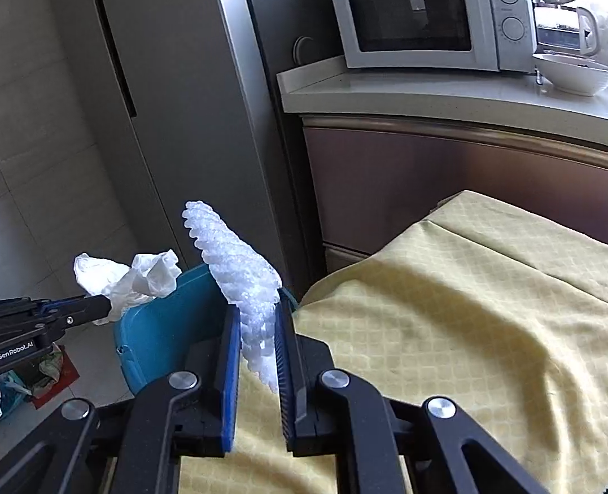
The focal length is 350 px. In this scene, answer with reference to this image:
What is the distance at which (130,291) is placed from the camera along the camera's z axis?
0.243 meters

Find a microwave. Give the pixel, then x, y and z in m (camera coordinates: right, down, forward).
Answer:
(427, 13), at (0.278, -0.475, 0.574)

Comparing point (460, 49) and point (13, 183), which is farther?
point (13, 183)

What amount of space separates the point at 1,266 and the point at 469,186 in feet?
5.086

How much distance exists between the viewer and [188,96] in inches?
28.15

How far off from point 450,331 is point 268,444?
0.151 metres

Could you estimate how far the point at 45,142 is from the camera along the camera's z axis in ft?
3.385

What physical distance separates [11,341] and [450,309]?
302 mm

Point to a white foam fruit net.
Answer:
[237, 284]

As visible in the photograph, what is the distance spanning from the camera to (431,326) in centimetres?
25.1

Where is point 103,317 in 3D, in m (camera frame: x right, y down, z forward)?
(-0.157, 0.058, 0.239)

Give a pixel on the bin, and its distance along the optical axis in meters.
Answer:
[161, 323], 0.446 meters

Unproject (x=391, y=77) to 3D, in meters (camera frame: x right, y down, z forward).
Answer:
(0.193, -0.348, 0.651)

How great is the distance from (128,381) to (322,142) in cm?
57.2

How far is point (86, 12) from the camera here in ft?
2.420

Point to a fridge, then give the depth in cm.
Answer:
[161, 64], 69.9 cm

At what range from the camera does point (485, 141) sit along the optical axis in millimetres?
488

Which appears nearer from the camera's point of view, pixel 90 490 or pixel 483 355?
pixel 90 490

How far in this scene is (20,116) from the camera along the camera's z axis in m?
0.916

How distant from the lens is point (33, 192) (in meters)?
1.044
